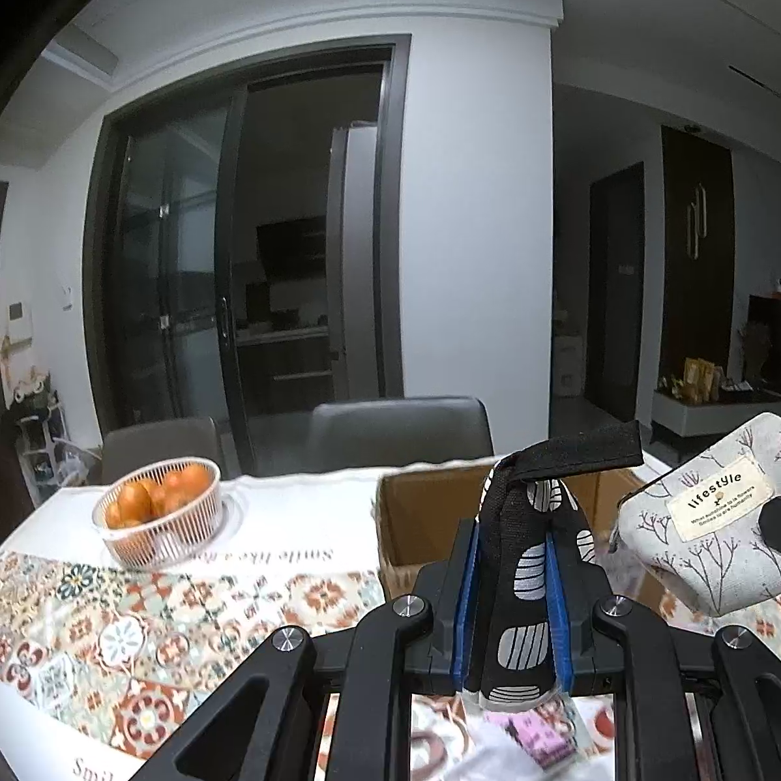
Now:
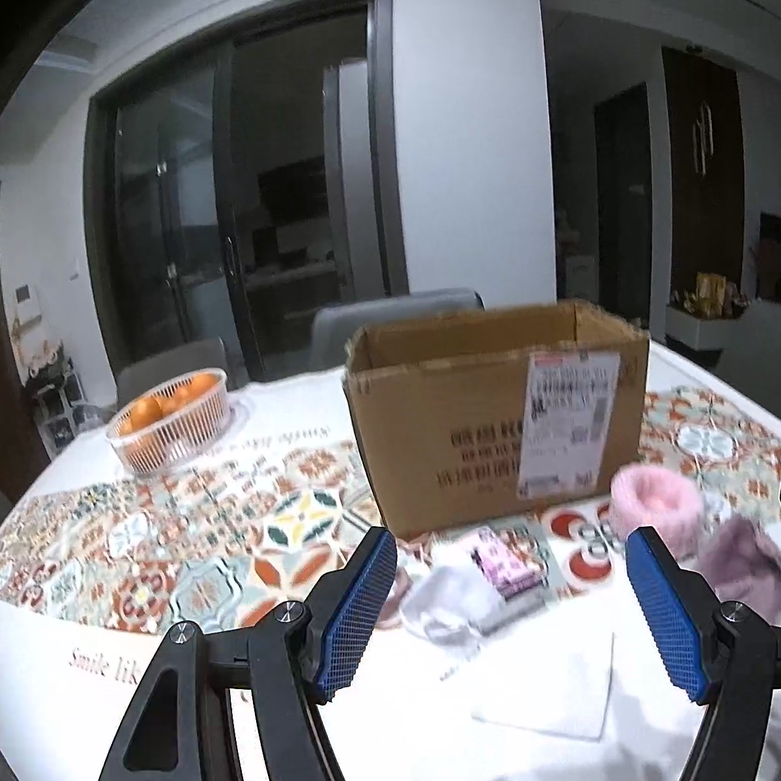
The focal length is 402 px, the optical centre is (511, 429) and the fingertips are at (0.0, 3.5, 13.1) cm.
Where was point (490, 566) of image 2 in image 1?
[527, 738]
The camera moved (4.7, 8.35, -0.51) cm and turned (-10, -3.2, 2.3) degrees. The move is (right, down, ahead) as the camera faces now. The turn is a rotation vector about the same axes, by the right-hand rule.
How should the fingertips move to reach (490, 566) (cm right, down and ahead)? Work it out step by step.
Same point in image 1: (527, 738)
Lens distortion: too large to triangulate
Estimated depth ≈ 26.4 cm
Right of the camera ≈ -1.4 cm
Down from the camera ≈ 9.4 cm
Offset = (right, down, depth) - fingertips = (-1.4, 9.4, 26.4) - (0.0, 3.5, 13.1) = (-1.4, 5.9, 13.3) cm
Between the fingers? no
